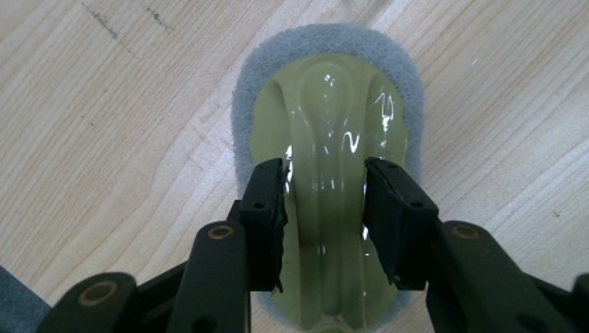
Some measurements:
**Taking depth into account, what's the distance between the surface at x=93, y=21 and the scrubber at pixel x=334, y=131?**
Approx. 0.136 m

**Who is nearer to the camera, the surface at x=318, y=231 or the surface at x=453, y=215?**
The surface at x=318, y=231

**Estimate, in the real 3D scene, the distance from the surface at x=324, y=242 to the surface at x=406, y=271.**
Approx. 0.026 m

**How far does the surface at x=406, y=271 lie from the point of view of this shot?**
Approx. 0.078 m

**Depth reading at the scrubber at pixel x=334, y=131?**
Approx. 0.090 m

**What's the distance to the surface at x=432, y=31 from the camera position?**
Approx. 0.133 m

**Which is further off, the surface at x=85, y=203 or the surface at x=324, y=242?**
The surface at x=85, y=203

